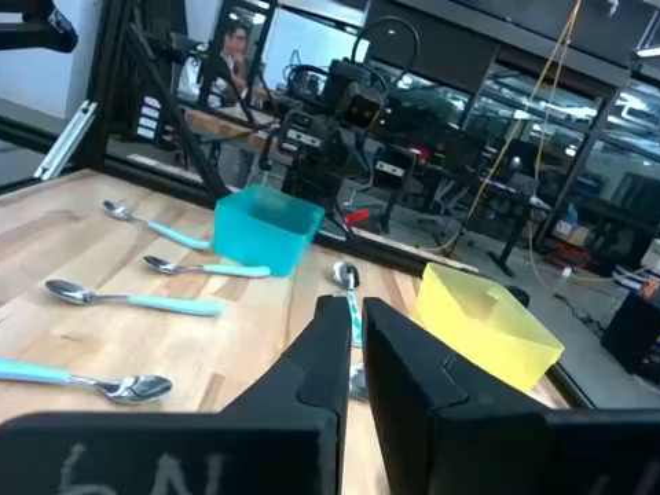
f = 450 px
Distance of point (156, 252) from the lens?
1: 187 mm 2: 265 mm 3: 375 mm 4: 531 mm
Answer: 4
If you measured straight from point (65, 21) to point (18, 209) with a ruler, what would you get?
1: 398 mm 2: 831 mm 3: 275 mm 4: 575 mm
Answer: 4
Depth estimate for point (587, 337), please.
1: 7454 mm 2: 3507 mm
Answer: 2
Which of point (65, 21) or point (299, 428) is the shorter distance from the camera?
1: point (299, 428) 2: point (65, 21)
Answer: 1
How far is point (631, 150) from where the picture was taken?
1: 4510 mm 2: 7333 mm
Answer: 1
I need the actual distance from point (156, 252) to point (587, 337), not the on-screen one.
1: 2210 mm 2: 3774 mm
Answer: 2
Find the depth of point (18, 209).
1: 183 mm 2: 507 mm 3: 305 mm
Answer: 2
